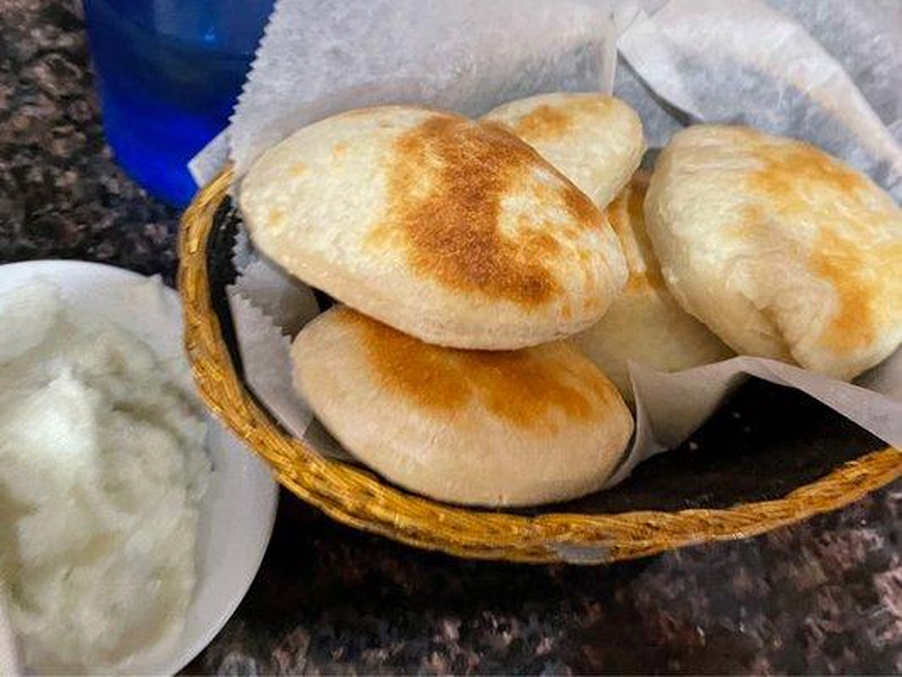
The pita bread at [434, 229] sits 0.443 m from the camera.
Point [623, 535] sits 0.424 m from the camera.
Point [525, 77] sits 0.546 m from the camera.
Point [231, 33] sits 0.512 m from the camera.
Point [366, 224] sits 0.446 m from the camera.
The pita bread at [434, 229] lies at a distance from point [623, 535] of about 0.104 m.
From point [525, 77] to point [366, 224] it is 0.128 m.
